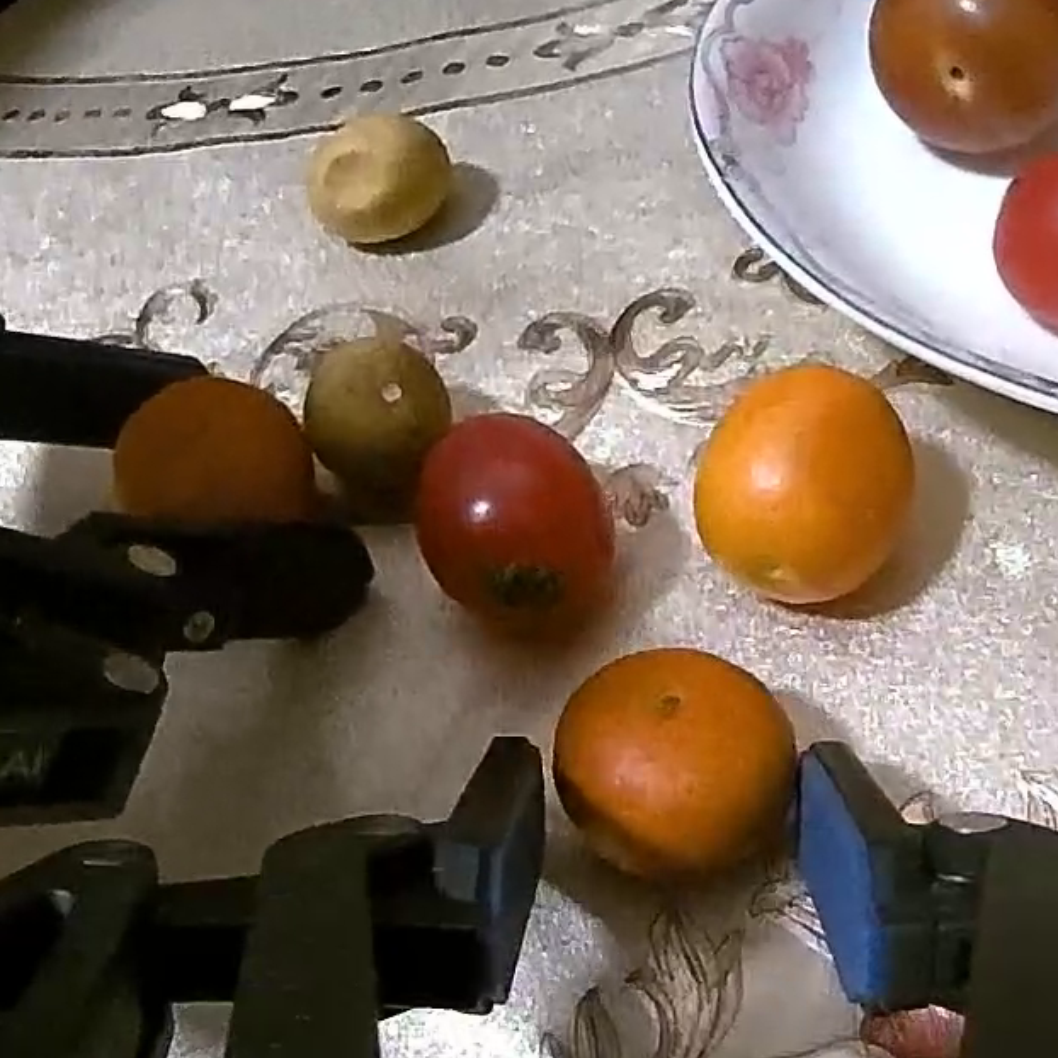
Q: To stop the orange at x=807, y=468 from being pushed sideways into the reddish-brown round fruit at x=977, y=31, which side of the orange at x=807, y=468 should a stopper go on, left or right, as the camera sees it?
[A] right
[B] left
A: A
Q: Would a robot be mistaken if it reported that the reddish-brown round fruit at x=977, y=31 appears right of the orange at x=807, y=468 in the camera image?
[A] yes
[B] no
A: B
